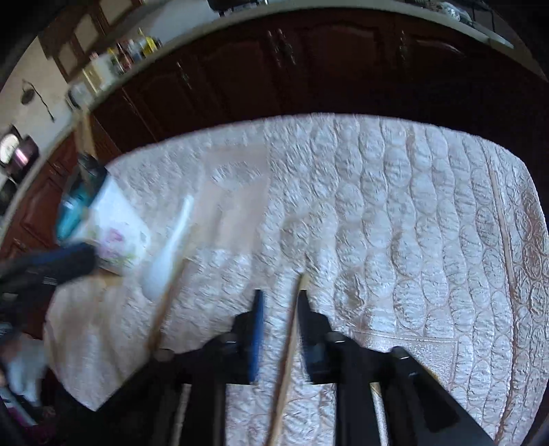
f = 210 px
what's the real distance point (276, 169) to point (441, 225)
A. 19.4 centimeters B. 9.7 centimeters C. 38.8 centimeters D. 77.7 centimeters
A
What's the depth to point (298, 180)?
A. 39.5 centimeters B. 22.7 centimeters
B
Depth-wise, point (381, 300) or point (276, 169): which comes first?
A. point (276, 169) B. point (381, 300)
B
Is the distance from the camera to point (331, 96) smaller than the distance from the camera to point (409, 246)?
A. No B. Yes
A
